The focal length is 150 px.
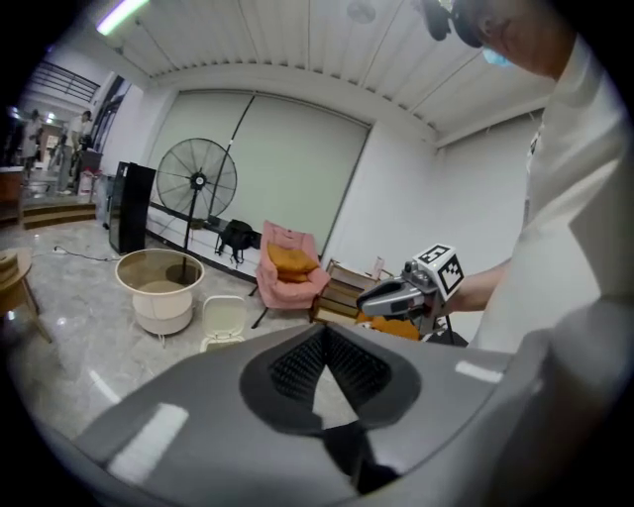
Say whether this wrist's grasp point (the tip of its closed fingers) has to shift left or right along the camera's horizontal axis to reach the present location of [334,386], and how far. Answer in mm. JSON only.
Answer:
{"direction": "right", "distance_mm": 103}

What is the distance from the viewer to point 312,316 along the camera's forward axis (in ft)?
5.111

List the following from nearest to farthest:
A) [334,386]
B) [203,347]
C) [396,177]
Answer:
[203,347]
[334,386]
[396,177]

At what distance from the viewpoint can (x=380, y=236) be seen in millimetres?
1785

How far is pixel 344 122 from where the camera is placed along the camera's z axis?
1691 millimetres

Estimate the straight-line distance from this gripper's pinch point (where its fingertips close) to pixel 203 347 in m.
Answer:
0.720

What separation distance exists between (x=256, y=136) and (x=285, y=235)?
1493mm

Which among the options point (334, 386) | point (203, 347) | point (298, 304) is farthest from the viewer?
point (298, 304)

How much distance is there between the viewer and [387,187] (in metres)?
1.706

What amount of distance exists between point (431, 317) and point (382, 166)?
1.972 m

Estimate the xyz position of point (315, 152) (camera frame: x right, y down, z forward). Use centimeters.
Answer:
(-4.8, -131.3, 176.9)

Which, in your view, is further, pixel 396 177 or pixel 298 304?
pixel 396 177

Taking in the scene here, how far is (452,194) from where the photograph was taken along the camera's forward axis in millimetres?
1312

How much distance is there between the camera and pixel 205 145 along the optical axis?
0.975 m

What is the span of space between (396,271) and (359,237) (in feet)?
2.310

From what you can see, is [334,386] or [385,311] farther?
[334,386]

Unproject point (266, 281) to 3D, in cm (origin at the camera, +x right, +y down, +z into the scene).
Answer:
(-42.3, 24.5, 115.9)

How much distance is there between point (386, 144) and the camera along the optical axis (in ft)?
5.291

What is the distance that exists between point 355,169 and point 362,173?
176 mm

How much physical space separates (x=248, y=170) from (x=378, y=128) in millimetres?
1847

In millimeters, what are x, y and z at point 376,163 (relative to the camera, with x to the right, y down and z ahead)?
(729, -1111, 1656)

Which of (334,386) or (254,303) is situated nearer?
(334,386)

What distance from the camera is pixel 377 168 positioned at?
166.6 cm

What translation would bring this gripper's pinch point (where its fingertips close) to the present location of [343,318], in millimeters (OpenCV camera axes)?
(266, 708, 1491)

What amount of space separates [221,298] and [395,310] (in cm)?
62.1

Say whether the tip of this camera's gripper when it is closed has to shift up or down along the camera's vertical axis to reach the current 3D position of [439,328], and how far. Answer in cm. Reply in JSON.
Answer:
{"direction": "down", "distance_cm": 9.8}

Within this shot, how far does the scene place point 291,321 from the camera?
144.4cm
